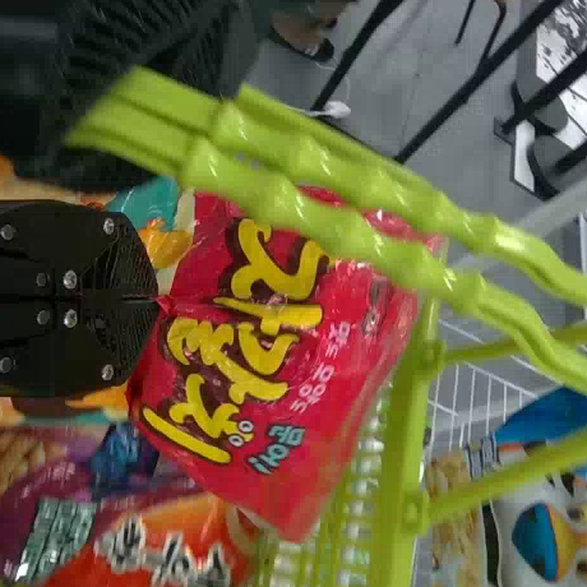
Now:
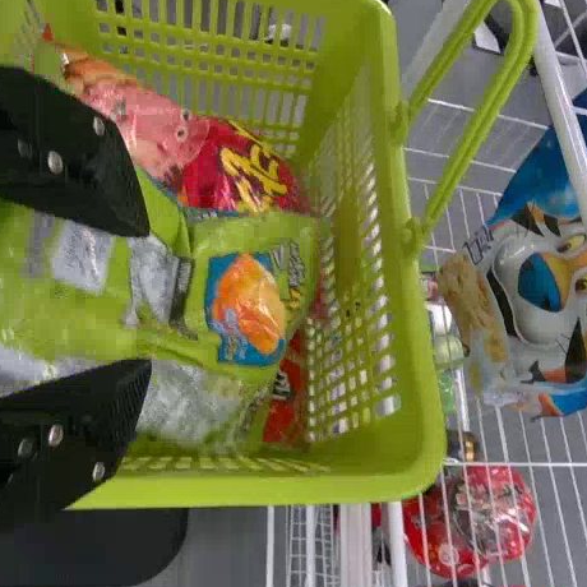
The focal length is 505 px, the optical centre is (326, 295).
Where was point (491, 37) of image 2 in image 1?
[529, 175]
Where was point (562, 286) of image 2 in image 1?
[562, 556]
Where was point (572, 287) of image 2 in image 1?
[573, 564]
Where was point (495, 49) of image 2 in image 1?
[530, 187]
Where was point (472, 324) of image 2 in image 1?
[451, 544]
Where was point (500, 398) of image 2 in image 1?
out of view
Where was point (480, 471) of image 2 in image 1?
out of view
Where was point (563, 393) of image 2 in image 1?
out of view
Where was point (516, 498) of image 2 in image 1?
out of view
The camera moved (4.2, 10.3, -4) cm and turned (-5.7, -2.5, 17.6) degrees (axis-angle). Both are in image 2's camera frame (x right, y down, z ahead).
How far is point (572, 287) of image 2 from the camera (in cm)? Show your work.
Match in image 1: (573, 564)
Lens distortion: small
Corrected for the turn = (573, 564) rotated by (5.7, 2.5, -17.6) degrees = (652, 422)
Disparity in y = 422 - 287 = 135 px
Pixels from centre = 422 - 295 = 127 px
Depth = (focal length · move down - pixels from centre · move ahead) / disparity = (505 · 10.3 - 127 · (-4)) / 135 = (5201.5 - (-508)) / 135 = 5709.5 / 135 = 42.3 cm
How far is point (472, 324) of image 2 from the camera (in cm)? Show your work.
Match in image 1: (451, 544)
Lens distortion: small
Corrected for the turn = (451, 544) rotated by (5.7, 2.5, -17.6) degrees = (530, 437)
Disparity in y = 437 - 324 = 113 px
Pixels from centre = 437 - 295 = 142 px
Depth = (focal length · move down - pixels from centre · move ahead) / disparity = (505 · 10.3 - 142 · (-4)) / 113 = (5201.5 - (-568)) / 113 = 5769.5 / 113 = 51.1 cm
